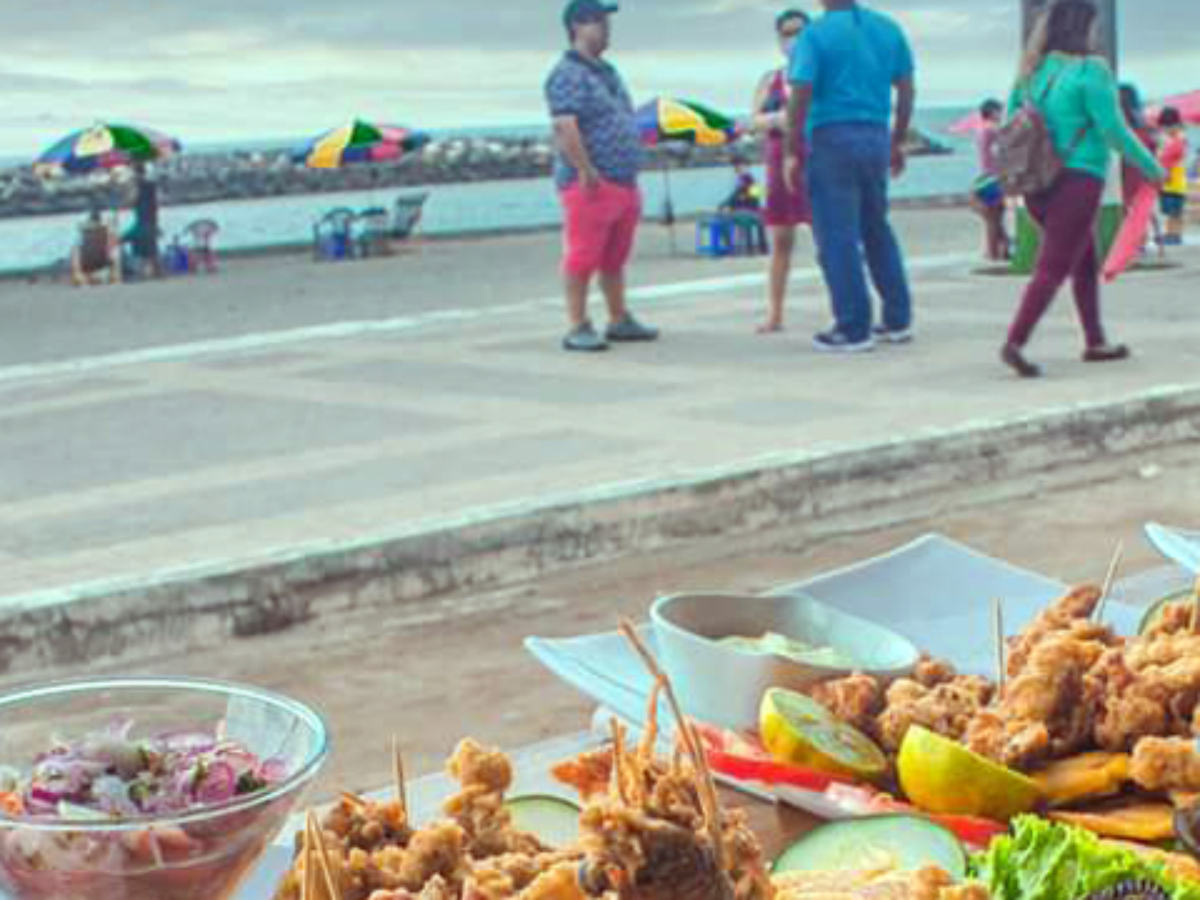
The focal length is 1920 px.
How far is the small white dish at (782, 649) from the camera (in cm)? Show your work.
Opposite edges: (654, 654), (922, 654)
Actual span: about 32.3 cm
Apparent span = 922 - 654 = 268 px
Depth = focal length * actual span / apparent span = 1920 * 32.3 / 268 = 231.4 cm
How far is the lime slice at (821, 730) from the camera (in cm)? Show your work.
Opposite edges: (757, 718), (888, 761)
Actual span: about 14.8 cm
Apparent span = sqrt((888 - 757)^2 + (761 - 718)^2) = 138 px
Depth = focal length * actual span / apparent span = 1920 * 14.8 / 138 = 205.9 cm
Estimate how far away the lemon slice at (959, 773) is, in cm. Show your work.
Opposite edges: (898, 743), (1035, 810)
Actual span: about 15.7 cm
Apparent span = sqrt((1035 - 898)^2 + (810 - 743)^2) = 153 px
Depth = focal length * actual span / apparent span = 1920 * 15.7 / 153 = 197.0 cm
